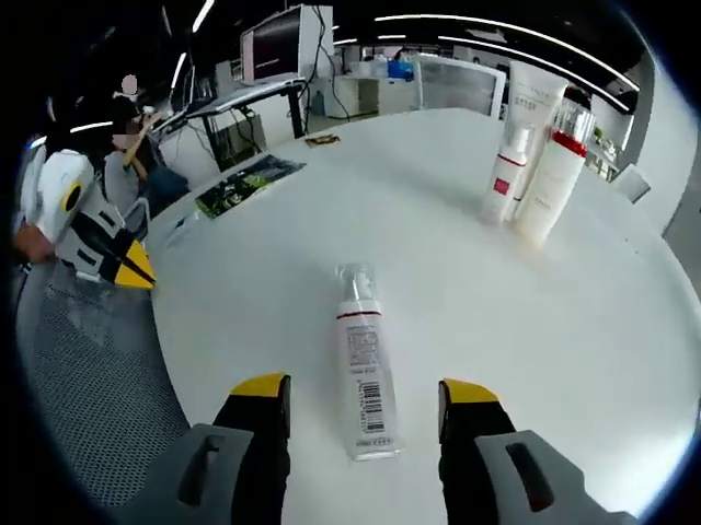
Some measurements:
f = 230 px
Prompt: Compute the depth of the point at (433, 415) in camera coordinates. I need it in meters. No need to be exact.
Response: 0.12 meters

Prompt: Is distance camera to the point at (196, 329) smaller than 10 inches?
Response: yes

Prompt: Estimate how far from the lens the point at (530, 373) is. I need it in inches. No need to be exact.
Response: 5 inches

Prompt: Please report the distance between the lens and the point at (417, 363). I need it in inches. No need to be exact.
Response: 5 inches

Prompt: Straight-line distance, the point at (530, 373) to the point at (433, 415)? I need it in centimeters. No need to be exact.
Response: 8 centimeters

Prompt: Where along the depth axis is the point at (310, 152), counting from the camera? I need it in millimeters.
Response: 352 millimeters

